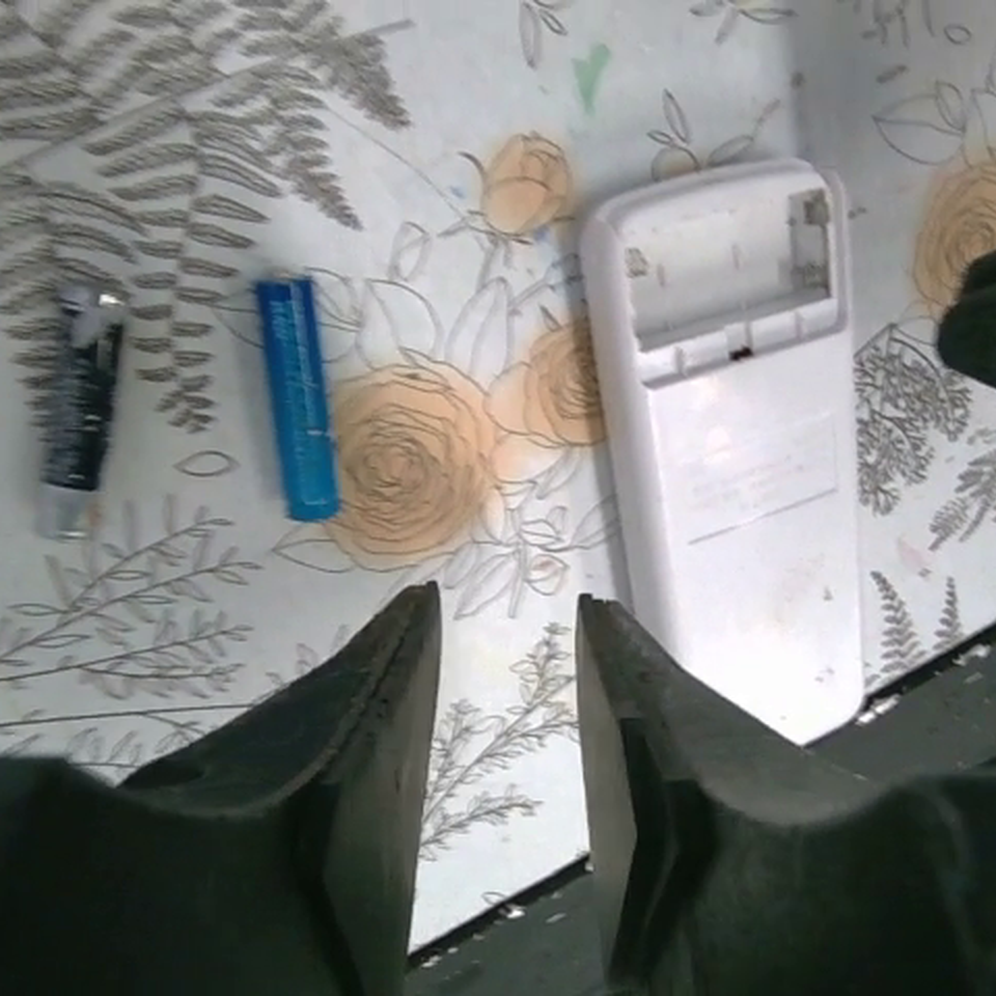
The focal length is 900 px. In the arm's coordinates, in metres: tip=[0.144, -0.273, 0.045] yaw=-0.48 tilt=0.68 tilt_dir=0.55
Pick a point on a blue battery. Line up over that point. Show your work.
Blue battery: at (285, 295)
Spot straight below the gripper: (443, 548)
Error right in the image ≈ -0.029 m
Error up in the image ≈ 0.052 m
Image right, in the arm's axes = (cos(yaw), sin(yaw)) = (cos(-0.48), sin(-0.48)) = (0.887, -0.462)
Image up, in the arm's axes = (-sin(yaw), cos(yaw)) = (0.462, 0.887)
Move = error right × image right + error up × image up = -0.029 × (0.887, -0.462) + 0.052 × (0.462, 0.887) = (-0.002, 0.060) m
Goal = tip + move = (0.144, -0.273) + (-0.002, 0.060) = (0.142, -0.213) m
Distance to move = √((-0.002)² + 0.060²) = 0.060 m
Already lined up (within 0.02 m)? 0.060 ≥ 0.02, so no
